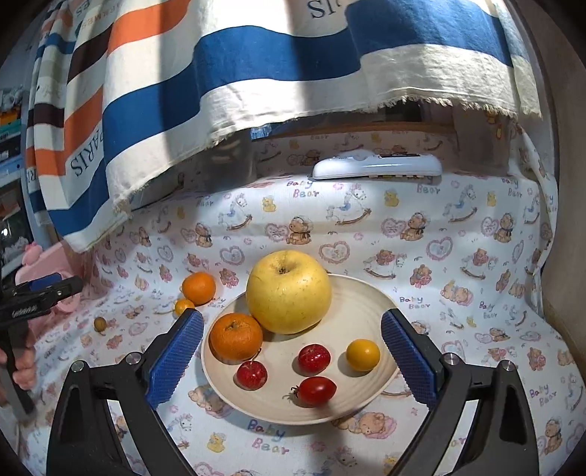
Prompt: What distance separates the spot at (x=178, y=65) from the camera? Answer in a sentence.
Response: The spot at (x=178, y=65) sits about 18.5 centimeters away.

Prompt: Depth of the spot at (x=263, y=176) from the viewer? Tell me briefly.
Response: Roughly 33.8 centimeters.

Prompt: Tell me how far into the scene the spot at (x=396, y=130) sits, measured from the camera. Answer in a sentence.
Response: Its depth is about 31.0 centimeters.

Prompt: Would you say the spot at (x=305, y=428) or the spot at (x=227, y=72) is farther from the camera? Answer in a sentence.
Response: The spot at (x=227, y=72) sits farther back.

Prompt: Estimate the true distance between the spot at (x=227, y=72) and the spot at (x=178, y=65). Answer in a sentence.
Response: It comes to 9.8 centimeters.

